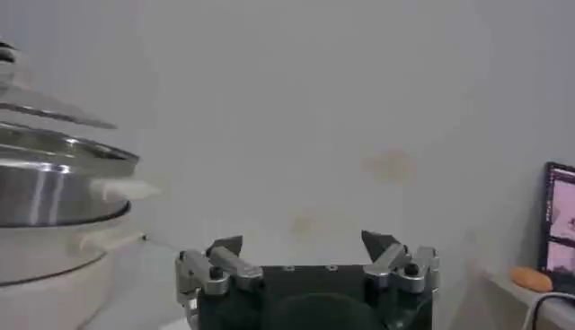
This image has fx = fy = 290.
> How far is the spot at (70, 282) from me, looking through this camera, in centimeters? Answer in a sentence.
Seen from the camera, the spot at (70, 282) lies at a depth of 32.9 cm.
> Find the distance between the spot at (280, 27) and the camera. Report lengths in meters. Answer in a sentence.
Seen from the camera, the spot at (280, 27) lies at a depth of 0.677 m.
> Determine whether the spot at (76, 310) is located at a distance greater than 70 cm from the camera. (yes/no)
no
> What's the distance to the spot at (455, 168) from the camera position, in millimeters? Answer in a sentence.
In camera coordinates, the spot at (455, 168) has a depth of 638 mm.
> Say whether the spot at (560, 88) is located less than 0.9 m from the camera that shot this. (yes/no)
yes
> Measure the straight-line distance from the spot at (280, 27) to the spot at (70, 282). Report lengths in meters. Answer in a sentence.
A straight line from the spot at (280, 27) to the spot at (70, 282) would be 0.620 m long.
